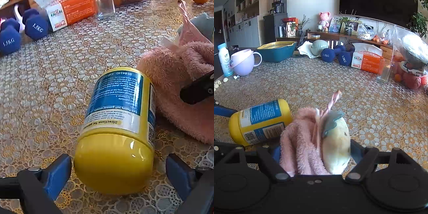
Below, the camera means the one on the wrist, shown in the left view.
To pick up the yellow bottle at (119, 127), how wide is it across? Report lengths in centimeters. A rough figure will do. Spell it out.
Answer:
five centimetres
